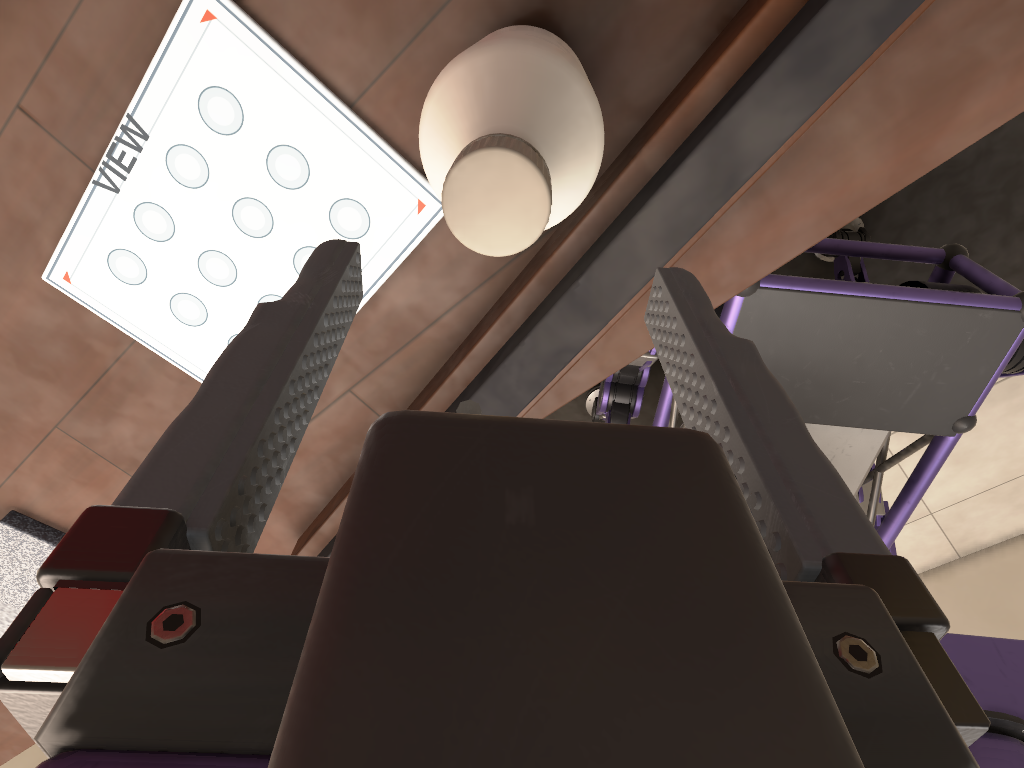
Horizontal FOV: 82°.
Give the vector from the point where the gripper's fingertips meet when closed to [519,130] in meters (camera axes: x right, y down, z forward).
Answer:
(0.003, -0.049, 0.014)

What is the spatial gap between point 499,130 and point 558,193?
0.105ft

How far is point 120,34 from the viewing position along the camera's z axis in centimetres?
30.1

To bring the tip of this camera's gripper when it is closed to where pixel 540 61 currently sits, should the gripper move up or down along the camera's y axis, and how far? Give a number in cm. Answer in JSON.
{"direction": "up", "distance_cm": 7.8}

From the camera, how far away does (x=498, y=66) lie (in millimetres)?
193

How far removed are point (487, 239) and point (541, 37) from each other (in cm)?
11.5

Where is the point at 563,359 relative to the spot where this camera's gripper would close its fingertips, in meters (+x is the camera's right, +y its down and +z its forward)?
(0.030, 0.015, 0.163)

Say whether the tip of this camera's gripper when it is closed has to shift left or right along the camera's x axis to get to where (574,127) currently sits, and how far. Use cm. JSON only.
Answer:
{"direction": "right", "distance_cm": 2.2}

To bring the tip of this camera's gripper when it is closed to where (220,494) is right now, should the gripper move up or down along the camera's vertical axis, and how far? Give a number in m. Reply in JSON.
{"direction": "down", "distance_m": 0.044}

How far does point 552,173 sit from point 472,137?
0.028 m

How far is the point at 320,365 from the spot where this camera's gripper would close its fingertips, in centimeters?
6.1

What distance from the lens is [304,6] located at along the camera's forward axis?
29.0 cm

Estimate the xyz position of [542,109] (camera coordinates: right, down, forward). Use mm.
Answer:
(10, -87, 188)

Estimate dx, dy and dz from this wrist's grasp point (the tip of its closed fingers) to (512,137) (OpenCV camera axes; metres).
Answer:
(0.001, -0.040, -0.002)

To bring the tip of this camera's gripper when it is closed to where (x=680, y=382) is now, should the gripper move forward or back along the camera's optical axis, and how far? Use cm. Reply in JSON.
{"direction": "back", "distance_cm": 2.8}

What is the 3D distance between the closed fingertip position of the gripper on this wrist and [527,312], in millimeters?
174

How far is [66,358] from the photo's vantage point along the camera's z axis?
41.4 centimetres

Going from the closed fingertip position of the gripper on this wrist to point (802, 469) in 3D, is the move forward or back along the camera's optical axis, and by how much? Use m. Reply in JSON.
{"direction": "back", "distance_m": 0.069}

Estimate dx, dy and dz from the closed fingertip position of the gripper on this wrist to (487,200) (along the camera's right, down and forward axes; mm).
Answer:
(-5, -20, -8)

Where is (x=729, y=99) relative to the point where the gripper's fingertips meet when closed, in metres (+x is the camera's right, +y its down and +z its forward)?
(0.098, -0.098, 0.097)
